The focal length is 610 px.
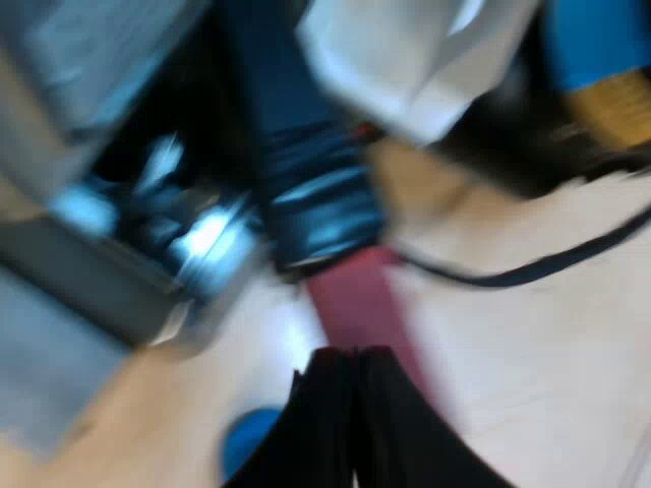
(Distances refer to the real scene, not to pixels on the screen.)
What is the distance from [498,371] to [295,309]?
116mm

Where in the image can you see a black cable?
[529, 269]

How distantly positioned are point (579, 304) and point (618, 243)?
4.5cm

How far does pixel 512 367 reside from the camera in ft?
1.108

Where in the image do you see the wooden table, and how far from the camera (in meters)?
[529, 366], 0.340 meters

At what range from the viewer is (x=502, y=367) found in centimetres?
33.7

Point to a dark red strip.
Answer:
[358, 300]

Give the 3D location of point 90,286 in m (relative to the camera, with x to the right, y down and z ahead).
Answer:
(-0.098, 0.011, 0.251)

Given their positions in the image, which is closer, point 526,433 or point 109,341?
point 109,341

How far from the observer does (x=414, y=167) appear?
0.342m

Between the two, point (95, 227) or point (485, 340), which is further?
point (485, 340)

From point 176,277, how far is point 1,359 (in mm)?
73

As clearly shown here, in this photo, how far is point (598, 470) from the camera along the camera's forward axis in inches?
13.35

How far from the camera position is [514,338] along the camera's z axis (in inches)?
13.40

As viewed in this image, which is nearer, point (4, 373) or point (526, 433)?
point (4, 373)

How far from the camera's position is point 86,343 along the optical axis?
249mm

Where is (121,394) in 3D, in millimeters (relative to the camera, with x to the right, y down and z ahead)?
(-101, 65, 297)

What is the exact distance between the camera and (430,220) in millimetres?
340

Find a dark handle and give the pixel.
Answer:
(317, 204)

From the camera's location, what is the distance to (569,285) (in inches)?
13.81

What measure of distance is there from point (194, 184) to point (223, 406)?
0.114 m
